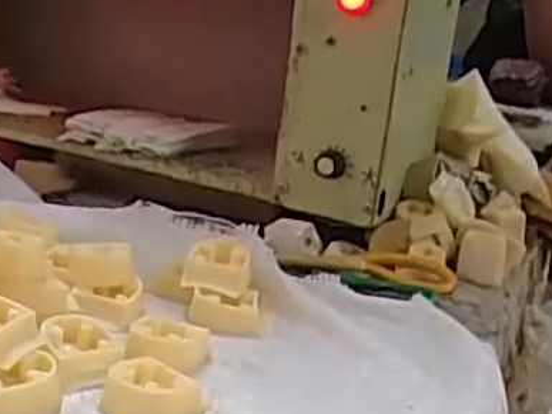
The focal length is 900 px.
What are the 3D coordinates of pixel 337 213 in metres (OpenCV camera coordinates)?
(0.055, 0.006, 0.844)

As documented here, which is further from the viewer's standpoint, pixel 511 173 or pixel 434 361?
pixel 511 173

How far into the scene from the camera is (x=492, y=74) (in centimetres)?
195.5

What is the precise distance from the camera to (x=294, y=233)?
0.845 metres

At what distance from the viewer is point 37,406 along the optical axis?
19.29 inches

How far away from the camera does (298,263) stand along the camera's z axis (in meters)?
0.799

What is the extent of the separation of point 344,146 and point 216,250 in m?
0.195

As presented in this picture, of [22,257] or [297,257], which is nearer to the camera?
[22,257]

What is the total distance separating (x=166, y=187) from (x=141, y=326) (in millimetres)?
335

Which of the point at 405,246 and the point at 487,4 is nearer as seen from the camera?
the point at 405,246

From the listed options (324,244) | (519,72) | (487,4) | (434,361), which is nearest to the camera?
(434,361)

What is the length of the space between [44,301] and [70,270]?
7.1cm

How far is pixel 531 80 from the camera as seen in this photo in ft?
6.657

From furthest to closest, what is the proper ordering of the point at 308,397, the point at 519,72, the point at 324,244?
the point at 519,72 > the point at 324,244 > the point at 308,397

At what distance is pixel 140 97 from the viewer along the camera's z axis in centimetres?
139.6

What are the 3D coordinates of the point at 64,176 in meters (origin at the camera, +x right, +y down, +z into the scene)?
(-0.229, -0.033, 0.959)

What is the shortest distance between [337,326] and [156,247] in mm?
194

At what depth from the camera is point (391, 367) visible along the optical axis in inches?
24.49

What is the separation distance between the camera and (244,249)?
70.5cm

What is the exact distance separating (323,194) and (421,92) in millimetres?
161

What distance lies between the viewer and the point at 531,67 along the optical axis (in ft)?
6.639

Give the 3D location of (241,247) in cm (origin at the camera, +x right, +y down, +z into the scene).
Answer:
(-2.7, 3.1, 69.9)

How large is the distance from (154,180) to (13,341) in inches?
16.32
